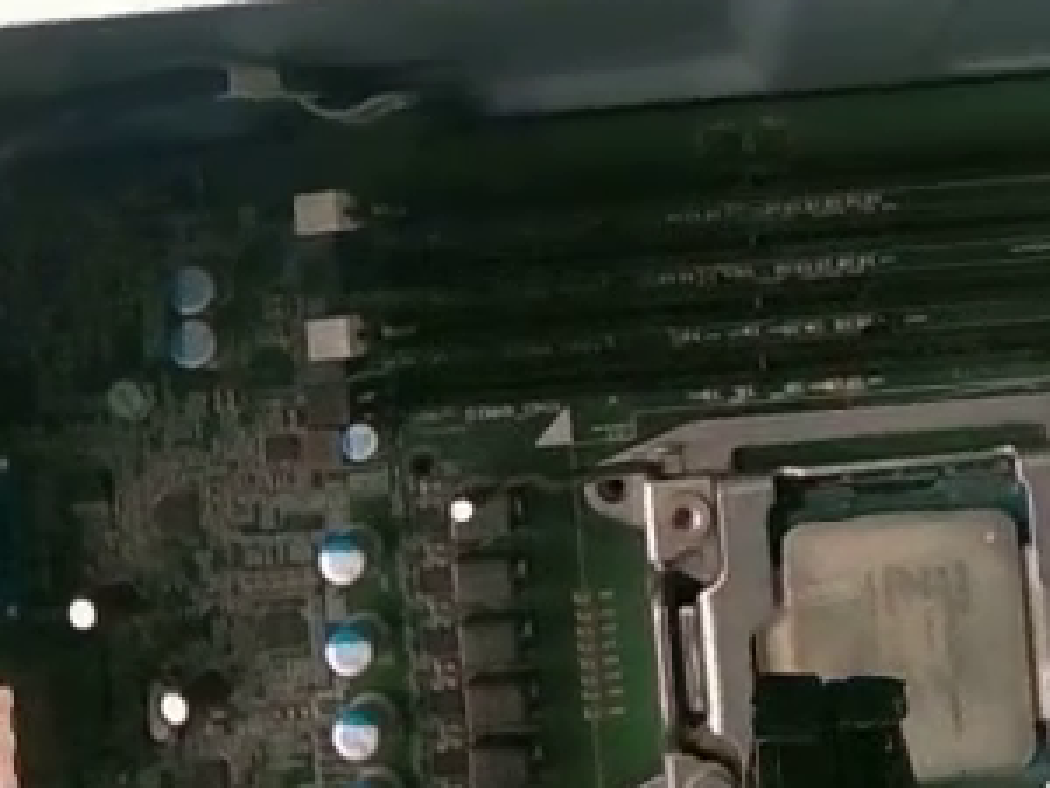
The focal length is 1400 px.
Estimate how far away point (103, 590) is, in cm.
23.5
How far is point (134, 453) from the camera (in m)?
0.238
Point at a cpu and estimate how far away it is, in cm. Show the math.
Pixel: (943, 600)
Edge pixels: (760, 652), (1030, 641)
Apparent size = sqrt((1030 - 760)^2 + (652 - 641)^2) = 270 px
Actual size: about 4.4 cm
Distance = focal length * actual size / apparent size = 1400 * 4.4 / 270 = 22.8 cm
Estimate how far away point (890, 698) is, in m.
0.144
